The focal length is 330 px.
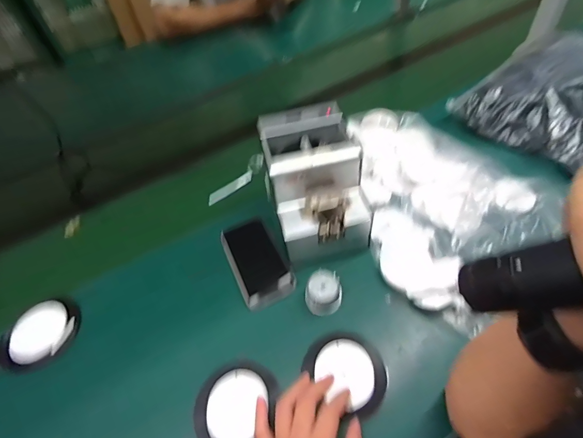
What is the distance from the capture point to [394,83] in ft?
4.399

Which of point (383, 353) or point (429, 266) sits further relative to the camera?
point (429, 266)

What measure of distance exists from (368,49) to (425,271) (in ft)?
3.759

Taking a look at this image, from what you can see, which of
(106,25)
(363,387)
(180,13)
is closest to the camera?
(363,387)

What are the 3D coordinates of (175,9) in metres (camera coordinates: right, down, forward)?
(-0.348, -0.636, 1.022)

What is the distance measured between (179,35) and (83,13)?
4.031ft

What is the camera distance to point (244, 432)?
0.372 metres

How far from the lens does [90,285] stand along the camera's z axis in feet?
1.746

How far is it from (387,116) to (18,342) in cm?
65.6

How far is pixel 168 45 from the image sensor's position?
3.714 ft

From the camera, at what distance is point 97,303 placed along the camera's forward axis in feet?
1.739

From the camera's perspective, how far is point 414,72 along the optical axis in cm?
126.5

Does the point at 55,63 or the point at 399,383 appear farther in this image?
the point at 55,63

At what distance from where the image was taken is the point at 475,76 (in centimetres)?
111.2

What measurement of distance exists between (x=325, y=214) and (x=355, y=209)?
0.048 m

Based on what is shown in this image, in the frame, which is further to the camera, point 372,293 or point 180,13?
point 180,13

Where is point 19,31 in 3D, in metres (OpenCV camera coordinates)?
(-1.471, -1.022, 1.867)

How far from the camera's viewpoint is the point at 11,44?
6.147ft

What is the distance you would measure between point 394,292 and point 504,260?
0.982 feet

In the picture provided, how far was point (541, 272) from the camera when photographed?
6.04 inches

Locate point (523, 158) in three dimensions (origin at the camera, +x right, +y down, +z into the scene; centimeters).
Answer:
(41.5, -10.8, 57.7)

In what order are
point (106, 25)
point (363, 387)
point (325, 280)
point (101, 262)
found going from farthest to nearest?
point (106, 25), point (101, 262), point (325, 280), point (363, 387)

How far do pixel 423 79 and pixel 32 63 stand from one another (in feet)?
6.995
